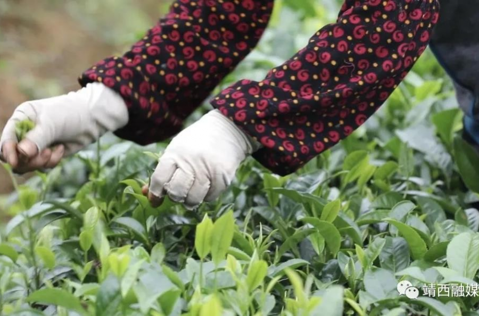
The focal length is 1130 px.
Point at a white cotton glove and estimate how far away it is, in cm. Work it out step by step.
Position in the image: (200, 161)
Endpoints: (153, 204), (238, 127)
Size in the image = √((238 - 153)² + (204 - 127)²) = 115 px
True size ≈ 13.3 cm
Depth = focal length · true size / size in the image = 1130 · 13.3 / 115 = 130.7 cm
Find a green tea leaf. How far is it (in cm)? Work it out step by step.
Position in the image: (57, 299)
Endpoints: (30, 294), (81, 304)
Size in the image = √((81 - 30)² + (304 - 294)²) = 52 px
True size ≈ 5.3 cm
Depth = focal length · true size / size in the image = 1130 · 5.3 / 52 = 115.2 cm
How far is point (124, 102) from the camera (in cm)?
148.1
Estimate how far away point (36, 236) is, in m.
1.379
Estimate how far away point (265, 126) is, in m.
1.342
